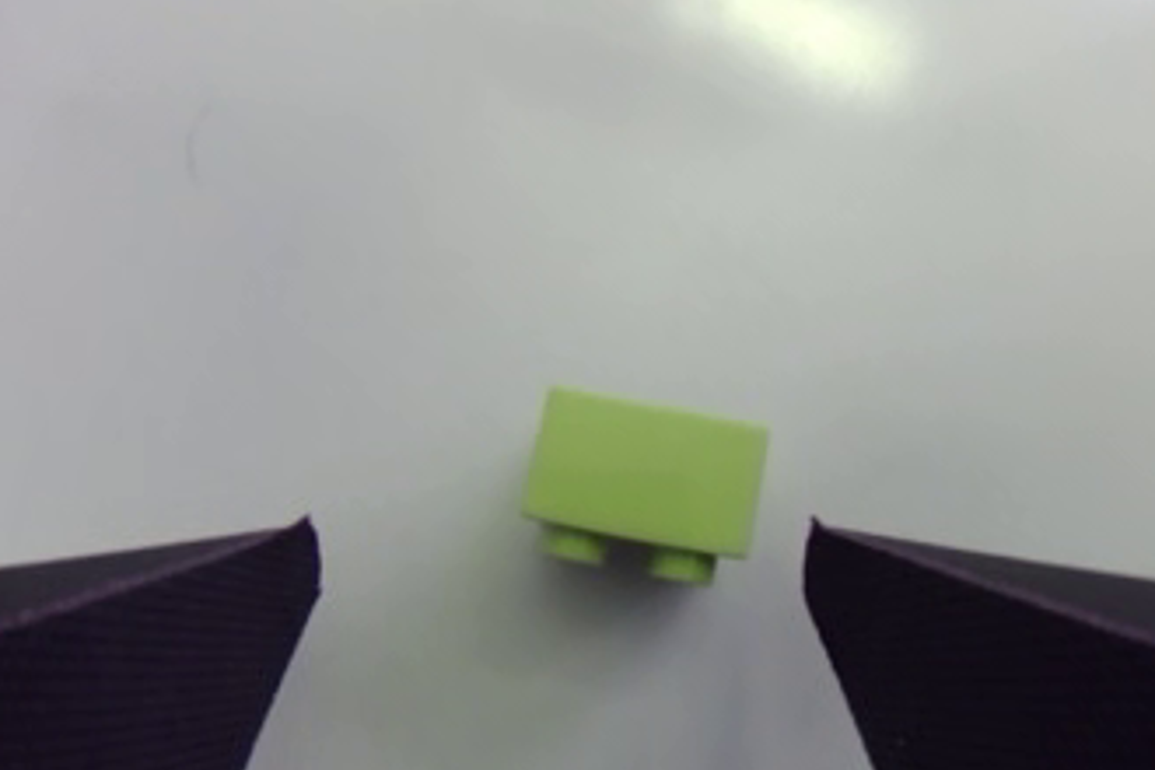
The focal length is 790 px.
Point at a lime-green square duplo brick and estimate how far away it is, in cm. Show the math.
Pixel: (642, 467)
Edge pixels: (534, 467), (754, 509)
Size in the image = sqrt((754 - 534)**2 + (509 - 467)**2) = 224 px
True size ~ 3.1 cm
Depth = focal length * true size / size in the image = 790 * 3.1 / 224 = 10.9 cm
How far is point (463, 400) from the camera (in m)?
0.144
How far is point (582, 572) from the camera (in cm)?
13.5
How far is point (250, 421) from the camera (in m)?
0.146
